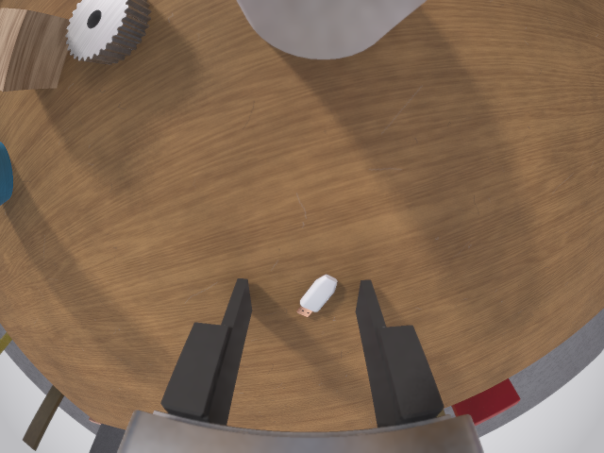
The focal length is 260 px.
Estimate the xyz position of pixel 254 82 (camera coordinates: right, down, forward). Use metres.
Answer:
(-0.020, -0.062, 0.098)

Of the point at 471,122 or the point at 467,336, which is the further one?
the point at 467,336

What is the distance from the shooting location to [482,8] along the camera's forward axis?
0.08 metres

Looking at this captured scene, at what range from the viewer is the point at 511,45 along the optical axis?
3.30 inches

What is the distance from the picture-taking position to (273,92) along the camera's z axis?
0.329ft

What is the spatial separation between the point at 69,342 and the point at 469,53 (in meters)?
0.40

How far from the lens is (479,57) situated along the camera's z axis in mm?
89

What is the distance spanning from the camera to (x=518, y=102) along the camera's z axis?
97mm

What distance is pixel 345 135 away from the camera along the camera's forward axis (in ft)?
0.36

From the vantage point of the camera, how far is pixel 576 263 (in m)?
0.15

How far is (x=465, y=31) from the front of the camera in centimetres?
8.4

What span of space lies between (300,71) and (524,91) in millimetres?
127

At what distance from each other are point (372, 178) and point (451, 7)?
0.10 meters

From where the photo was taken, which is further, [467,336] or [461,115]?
[467,336]

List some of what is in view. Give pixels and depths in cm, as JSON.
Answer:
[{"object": "gear", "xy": [109, 32], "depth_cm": 6.6}, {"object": "plug", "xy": [317, 295], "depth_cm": 13.7}]

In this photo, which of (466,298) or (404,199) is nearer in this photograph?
(404,199)

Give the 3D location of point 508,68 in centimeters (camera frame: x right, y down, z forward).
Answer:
(11.2, -8.6, 9.0)

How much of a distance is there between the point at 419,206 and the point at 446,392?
0.23 m
